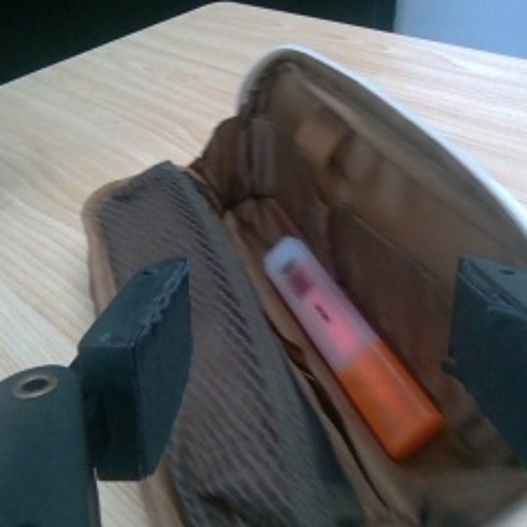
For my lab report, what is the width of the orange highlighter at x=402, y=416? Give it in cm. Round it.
2 centimeters
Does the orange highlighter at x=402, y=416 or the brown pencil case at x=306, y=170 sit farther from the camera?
The brown pencil case is further away.
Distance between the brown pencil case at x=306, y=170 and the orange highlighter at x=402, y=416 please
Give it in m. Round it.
I'd say 0.11 meters.
